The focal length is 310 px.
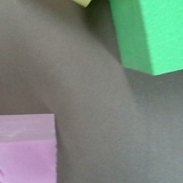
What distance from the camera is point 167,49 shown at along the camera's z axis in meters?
0.149

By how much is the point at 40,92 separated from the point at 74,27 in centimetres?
4.8

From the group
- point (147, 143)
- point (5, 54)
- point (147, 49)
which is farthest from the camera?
point (147, 143)

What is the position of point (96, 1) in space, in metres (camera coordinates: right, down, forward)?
(0.003, -0.058, 0.202)

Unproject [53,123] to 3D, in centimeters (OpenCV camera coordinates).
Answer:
(-2.3, 1.9, 18.2)

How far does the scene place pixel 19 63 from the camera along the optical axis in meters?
0.200

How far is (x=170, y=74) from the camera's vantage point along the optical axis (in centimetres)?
21.6

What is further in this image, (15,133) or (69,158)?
(69,158)

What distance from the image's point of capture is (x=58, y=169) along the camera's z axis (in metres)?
0.214

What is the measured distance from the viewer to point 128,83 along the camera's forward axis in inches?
8.36

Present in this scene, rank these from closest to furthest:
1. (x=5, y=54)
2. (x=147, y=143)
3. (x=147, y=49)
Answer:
(x=147, y=49)
(x=5, y=54)
(x=147, y=143)

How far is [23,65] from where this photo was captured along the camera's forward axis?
20.0cm

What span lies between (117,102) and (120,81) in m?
0.015

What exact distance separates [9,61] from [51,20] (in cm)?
3.9

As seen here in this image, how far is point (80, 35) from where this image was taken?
8.01 inches

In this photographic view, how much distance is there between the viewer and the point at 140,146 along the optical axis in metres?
0.220

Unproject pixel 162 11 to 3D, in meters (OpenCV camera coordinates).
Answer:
(0.031, -0.036, 0.146)

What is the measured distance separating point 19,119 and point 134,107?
0.078m

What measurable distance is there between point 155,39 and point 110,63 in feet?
0.208

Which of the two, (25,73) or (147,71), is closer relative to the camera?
(147,71)

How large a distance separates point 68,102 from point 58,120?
14 millimetres

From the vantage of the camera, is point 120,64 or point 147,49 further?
point 120,64

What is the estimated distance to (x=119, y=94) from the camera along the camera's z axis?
21.3cm
